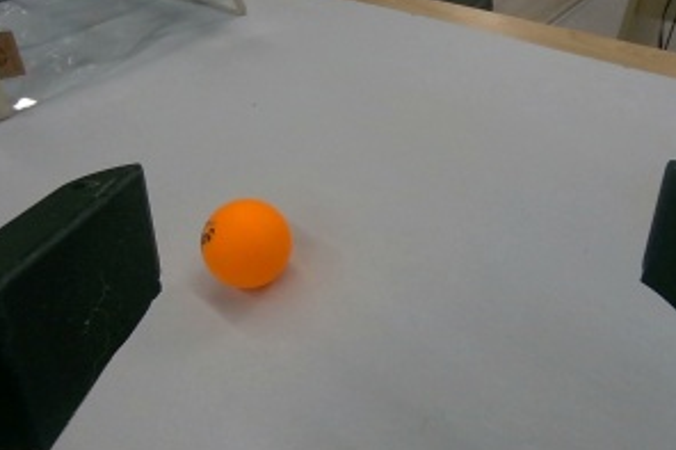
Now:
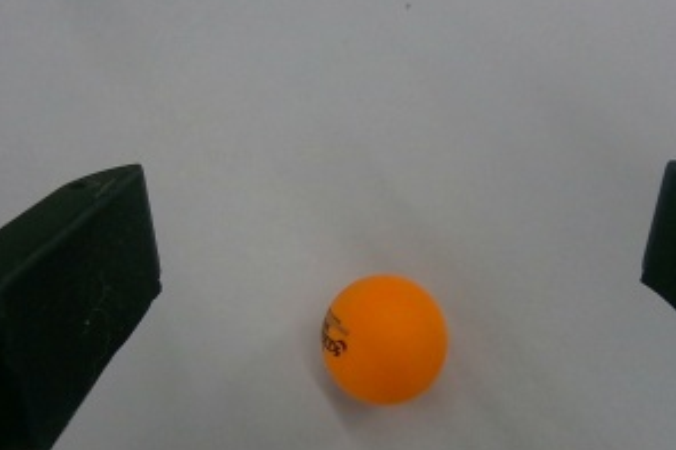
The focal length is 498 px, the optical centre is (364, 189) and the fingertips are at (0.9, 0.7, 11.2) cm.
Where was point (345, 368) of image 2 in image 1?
[216, 247]
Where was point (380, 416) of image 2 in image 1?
[257, 313]
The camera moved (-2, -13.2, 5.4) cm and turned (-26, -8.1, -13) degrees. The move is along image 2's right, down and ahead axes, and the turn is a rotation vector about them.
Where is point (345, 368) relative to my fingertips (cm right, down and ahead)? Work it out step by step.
Match in image 1: (216, 247)
Lens distortion: small
Without the rotation = (216, 247) rotated by (26, 8.1, 13) degrees = (301, -11)
Disparity in y = -11 - 368 = -379 px
Pixels from centre = -11 - 189 = -200 px
Depth = (focal length × move down - pixels from centre × move ahead) / disparity = (498 × (-13.2) - (-200) × 5.4) / (-379) = (-6573.6 - (-1080)) / (-379) = -5493.6 / (-379) = 14.5 cm
Right of the camera = (x - centre x) × depth / focal length = (345 - 364) × 14.5 / 498 = -0.6 cm
Down from the camera = (y - centre y) × depth / focal length = (368 - 189) × 14.5 / 498 = 5.2 cm
Offset = (right, down, depth) - fingertips = (-0.6, 5.2, 14.5) - (0.9, 0.7, 11.2) = (-1.5, 4.5, 3.3) cm
Between the fingers? no
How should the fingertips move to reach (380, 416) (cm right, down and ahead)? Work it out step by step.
Match in image 1: (257, 313)
Lens distortion: small
Without the rotation = (257, 313) rotated by (26, 8.1, 13) degrees = (331, 65)
Disparity in y = 65 - 416 = -351 px
Pixels from centre = 65 - 189 = -124 px
Depth = (focal length × move down - pixels from centre × move ahead) / disparity = (498 × (-13.2) - (-124) × 5.4) / (-351) = (-6573.6 - (-669.6)) / (-351) = -5904 / (-351) = 16.8 cm
Right of the camera = (x - centre x) × depth / focal length = (380 - 364) × 16.8 / 498 = 0.5 cm
Down from the camera = (y - centre y) × depth / focal length = (416 - 189) × 16.8 / 498 = 7.7 cm
Offset = (right, down, depth) - fingertips = (0.5, 7.7, 16.8) - (0.9, 0.7, 11.2) = (-0.4, 7.0, 5.6) cm
Between the fingers? no
